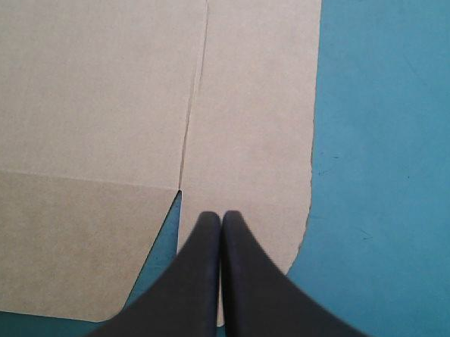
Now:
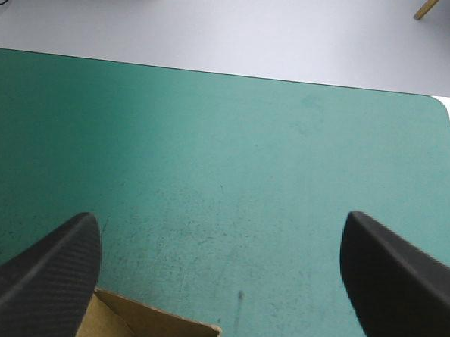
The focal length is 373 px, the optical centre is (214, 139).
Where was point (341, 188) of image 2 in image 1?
out of view
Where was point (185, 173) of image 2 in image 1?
out of view
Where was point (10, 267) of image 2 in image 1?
on the gripper
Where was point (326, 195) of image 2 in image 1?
out of view
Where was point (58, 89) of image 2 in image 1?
out of view
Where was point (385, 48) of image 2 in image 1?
out of view
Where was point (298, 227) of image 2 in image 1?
out of view
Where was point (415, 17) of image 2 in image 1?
out of view
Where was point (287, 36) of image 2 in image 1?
out of view
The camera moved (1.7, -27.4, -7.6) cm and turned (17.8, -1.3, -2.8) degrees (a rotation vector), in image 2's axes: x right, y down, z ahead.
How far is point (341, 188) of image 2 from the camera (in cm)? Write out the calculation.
In image 1: out of view, so can't triangulate
Estimated depth ≈ 54.5 cm
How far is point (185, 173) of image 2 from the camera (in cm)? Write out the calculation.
In image 1: out of view, so can't triangulate
Estimated depth ≈ 55.1 cm
